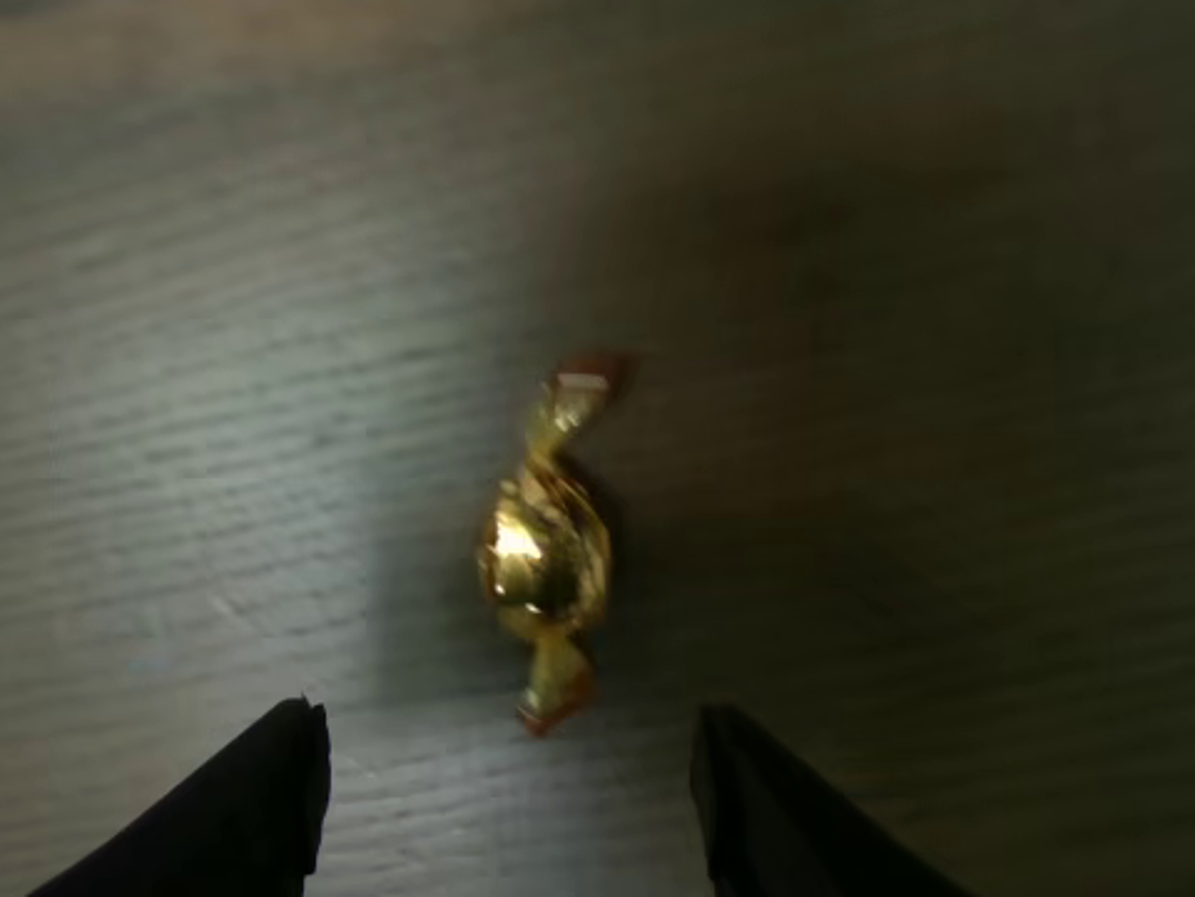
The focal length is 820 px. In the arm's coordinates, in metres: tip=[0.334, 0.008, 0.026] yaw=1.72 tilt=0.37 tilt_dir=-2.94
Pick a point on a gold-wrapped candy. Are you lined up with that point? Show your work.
Gold-wrapped candy: at (543, 556)
Going straight down, the gripper lands at: (529, 623)
Offset right in the image ≈ 0.003 m
Offset up in the image ≈ 0.011 m
Image right, in the arm's axes = (cos(yaw), sin(yaw)) = (cos(1.72), sin(1.72)) = (-0.149, 0.989)
Image up, in the arm's axes = (-sin(yaw), cos(yaw)) = (-0.989, -0.149)
Move = offset right × image right + offset up × image up = 0.003 × (-0.149, 0.989) + 0.011 × (-0.989, -0.149) = (-0.011, 0.001) m
Target = tip + move = (0.334, 0.008) + (-0.011, 0.001) = (0.323, 0.009) m
Length of the move = √((-0.011)² + 0.001²) = 0.011 m
Lined up (within 0.02 m)? 0.011 < 0.02, so yes
